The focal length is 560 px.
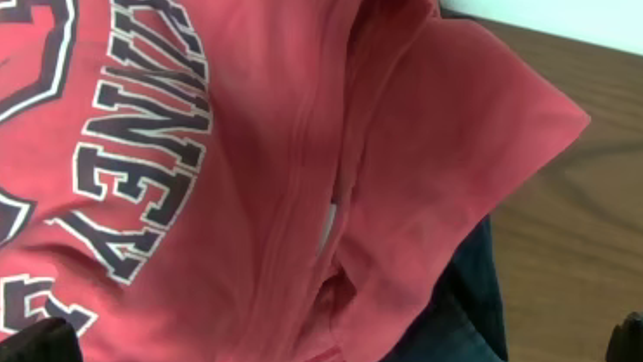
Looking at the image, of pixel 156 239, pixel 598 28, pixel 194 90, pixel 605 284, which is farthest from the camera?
pixel 598 28

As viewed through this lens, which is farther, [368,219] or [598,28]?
[598,28]

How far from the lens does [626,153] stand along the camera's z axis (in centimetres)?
37.5

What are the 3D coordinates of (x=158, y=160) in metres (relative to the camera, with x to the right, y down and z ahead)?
(-0.059, -0.008, 0.206)

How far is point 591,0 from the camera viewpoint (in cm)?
35.8

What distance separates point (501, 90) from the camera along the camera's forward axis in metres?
0.206

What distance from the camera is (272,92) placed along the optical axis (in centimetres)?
22.1

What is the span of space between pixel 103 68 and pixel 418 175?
0.127 metres

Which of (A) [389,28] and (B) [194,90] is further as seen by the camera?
(B) [194,90]

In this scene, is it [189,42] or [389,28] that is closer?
[389,28]

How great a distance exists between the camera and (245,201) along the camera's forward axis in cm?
21.6

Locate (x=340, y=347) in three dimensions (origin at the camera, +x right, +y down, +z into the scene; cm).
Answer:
(0.7, 6.0, 20.9)

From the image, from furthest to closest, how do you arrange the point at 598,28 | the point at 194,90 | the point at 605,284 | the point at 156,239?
the point at 598,28
the point at 605,284
the point at 194,90
the point at 156,239

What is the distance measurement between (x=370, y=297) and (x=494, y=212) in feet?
0.562

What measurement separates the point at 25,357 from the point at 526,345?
304 millimetres

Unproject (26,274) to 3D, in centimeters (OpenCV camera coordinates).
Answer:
(-9.9, 3.1, 19.6)

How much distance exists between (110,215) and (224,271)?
0.044m

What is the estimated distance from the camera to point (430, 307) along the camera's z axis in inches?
8.56

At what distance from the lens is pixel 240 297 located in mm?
204

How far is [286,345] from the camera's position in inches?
8.16

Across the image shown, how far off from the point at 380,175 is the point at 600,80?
261 mm

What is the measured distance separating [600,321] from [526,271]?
0.176 ft

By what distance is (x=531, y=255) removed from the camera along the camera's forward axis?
347 millimetres
